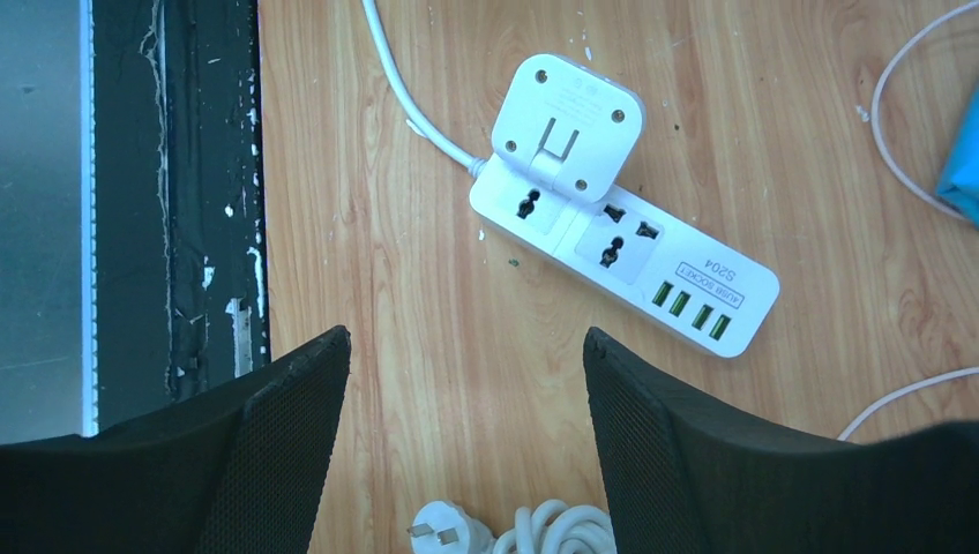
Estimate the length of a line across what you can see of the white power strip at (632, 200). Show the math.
Actual span ≈ 15.8 cm
Opposite edges: (497, 120), (778, 287)
Apparent span = √((778 - 497)² + (287 - 120)²) = 327 px
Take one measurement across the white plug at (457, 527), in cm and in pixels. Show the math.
Actual span ≈ 3.9 cm
Opposite edges: (411, 527), (485, 527)
Apparent span = 485 - 411 = 74 px
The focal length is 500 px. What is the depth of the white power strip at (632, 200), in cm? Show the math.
Depth = focal length × actual span / apparent span = 500 × 15.8 / 327 = 24.2 cm
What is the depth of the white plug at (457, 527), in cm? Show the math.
Depth = focal length × actual span / apparent span = 500 × 3.9 / 74 = 26.4 cm
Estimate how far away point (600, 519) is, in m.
0.244
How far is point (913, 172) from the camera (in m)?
0.261
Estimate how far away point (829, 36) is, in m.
0.274
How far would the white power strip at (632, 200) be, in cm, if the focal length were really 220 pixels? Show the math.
Depth = focal length × actual span / apparent span = 220 × 15.8 / 327 = 10.6 cm
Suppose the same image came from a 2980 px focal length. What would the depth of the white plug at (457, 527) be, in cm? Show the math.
Depth = focal length × actual span / apparent span = 2980 × 3.9 / 74 = 157.1 cm
